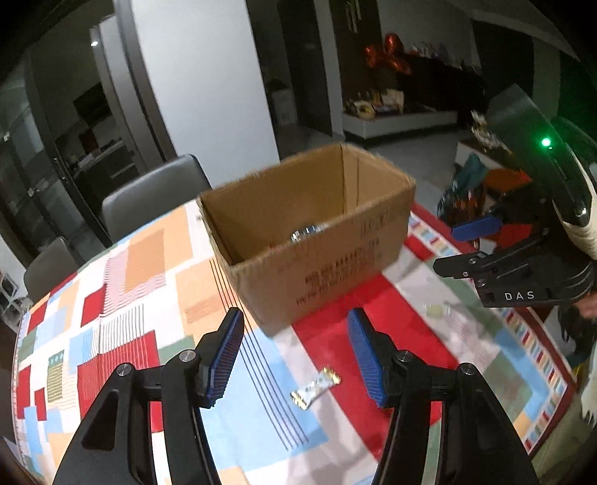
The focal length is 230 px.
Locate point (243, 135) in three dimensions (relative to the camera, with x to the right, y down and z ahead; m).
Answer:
(-0.314, -0.705, 1.223)

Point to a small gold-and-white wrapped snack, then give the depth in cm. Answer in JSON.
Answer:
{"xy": [315, 381], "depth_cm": 23.9}

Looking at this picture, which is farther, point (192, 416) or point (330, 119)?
point (330, 119)

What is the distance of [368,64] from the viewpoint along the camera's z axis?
1.78 meters

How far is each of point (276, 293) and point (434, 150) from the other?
2.80 meters

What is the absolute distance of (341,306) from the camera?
1.021 feet

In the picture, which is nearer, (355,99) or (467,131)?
(355,99)

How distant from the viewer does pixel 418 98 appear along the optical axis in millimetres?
2143

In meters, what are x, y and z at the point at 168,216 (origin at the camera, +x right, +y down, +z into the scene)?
(-0.346, -0.101, 0.550)

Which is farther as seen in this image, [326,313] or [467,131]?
[467,131]

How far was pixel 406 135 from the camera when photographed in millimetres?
2356

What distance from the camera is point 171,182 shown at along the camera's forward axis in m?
0.59

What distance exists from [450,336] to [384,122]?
2395 millimetres

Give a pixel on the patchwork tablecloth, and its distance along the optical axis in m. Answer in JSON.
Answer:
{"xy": [111, 317], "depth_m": 0.351}

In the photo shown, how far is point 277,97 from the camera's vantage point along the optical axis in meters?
2.85

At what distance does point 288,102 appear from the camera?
2961mm

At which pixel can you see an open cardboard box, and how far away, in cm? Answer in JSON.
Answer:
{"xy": [329, 261], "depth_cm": 23.8}

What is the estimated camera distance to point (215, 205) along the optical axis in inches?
11.37

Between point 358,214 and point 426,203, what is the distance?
1.67m

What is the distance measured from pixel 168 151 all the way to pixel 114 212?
27.96 inches

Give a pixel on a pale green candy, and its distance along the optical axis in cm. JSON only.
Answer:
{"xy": [434, 310], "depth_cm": 26.8}
